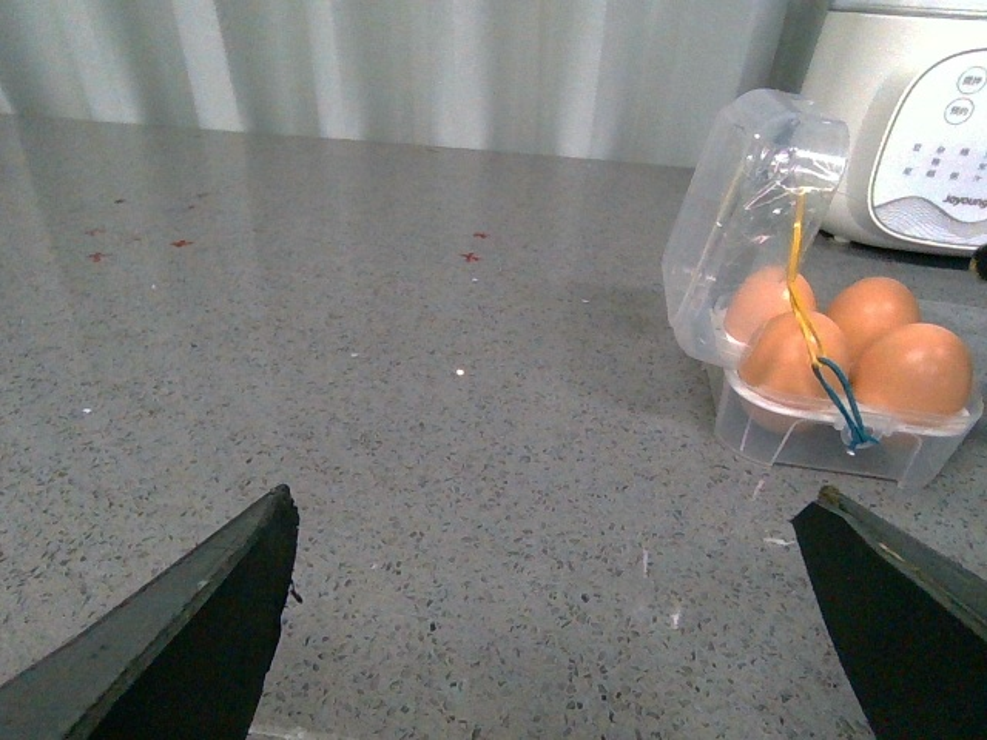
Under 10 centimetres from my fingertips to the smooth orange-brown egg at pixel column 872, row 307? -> No.
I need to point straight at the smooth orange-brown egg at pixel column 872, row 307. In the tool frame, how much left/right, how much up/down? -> 16.6 centimetres to the right, 4.3 centimetres down.
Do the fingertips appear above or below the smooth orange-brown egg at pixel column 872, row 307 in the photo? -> Below.
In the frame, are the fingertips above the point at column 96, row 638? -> Yes.
